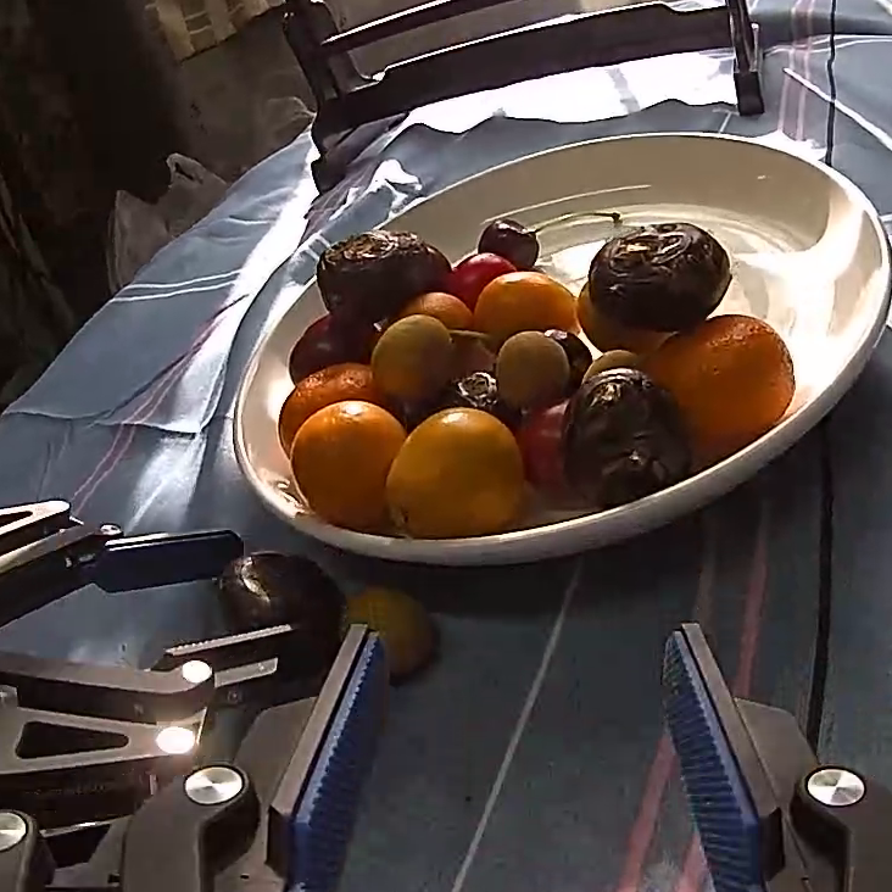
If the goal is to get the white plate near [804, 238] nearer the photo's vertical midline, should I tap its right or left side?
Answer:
Right.
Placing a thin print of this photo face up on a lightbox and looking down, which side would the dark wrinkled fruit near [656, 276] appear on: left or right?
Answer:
Right.
